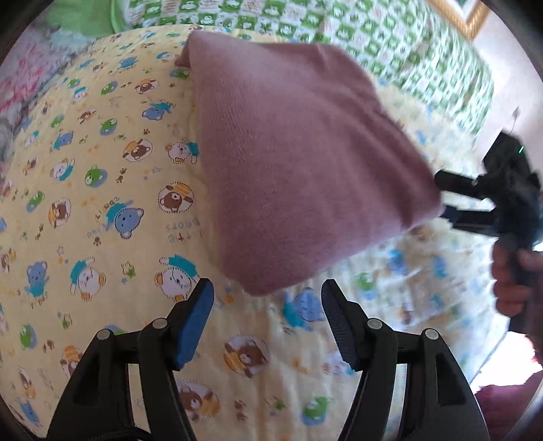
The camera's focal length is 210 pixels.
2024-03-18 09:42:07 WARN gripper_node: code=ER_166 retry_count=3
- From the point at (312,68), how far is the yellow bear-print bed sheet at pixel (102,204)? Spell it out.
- Twenty-seven centimetres
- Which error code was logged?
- The logged error code is ER_166.
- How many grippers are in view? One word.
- Two
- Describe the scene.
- A piece of cloth lies folded on a bed sheet printed with small cartoon characters. Black gripper fingers reach in from the bottom edge, and another dark gripper holds the cloth on the right. More patterned fabric is visible along the top.
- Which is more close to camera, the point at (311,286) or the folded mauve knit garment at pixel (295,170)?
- The folded mauve knit garment at pixel (295,170)
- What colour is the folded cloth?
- The folded cloth is a dusty mauve.
